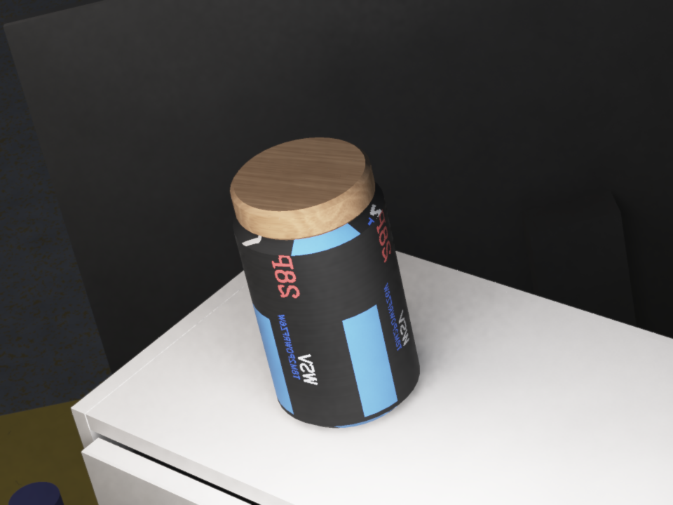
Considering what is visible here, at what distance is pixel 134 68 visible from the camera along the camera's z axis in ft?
3.869

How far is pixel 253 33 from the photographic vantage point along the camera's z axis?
117.8 centimetres

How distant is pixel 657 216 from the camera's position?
128.1 cm

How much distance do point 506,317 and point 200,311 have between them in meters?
0.160

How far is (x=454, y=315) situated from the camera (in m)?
1.030

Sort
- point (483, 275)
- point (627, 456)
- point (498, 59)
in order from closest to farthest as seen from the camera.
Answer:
1. point (627, 456)
2. point (498, 59)
3. point (483, 275)

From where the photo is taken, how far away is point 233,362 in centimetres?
103.2

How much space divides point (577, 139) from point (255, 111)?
0.192 m

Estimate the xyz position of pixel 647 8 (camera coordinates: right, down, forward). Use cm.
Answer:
(17.7, -13.9, 120.4)

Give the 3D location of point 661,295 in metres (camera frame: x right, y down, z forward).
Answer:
(0.201, 0.027, 1.313)

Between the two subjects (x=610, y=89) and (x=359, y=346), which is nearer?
(x=359, y=346)

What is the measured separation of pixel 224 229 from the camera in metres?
1.243

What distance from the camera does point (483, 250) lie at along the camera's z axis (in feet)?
4.188

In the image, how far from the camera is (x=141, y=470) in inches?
39.18

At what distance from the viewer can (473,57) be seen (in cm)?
120.6

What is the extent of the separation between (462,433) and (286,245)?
121 mm

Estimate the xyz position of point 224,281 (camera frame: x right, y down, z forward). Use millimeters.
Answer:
(-67, 17, 1262)

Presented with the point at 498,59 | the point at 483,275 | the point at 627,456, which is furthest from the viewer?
the point at 483,275

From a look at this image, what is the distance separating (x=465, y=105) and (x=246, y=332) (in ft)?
0.793

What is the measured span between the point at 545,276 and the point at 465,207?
2.48 inches

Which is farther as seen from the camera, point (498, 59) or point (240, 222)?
point (498, 59)

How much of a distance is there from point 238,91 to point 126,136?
69mm
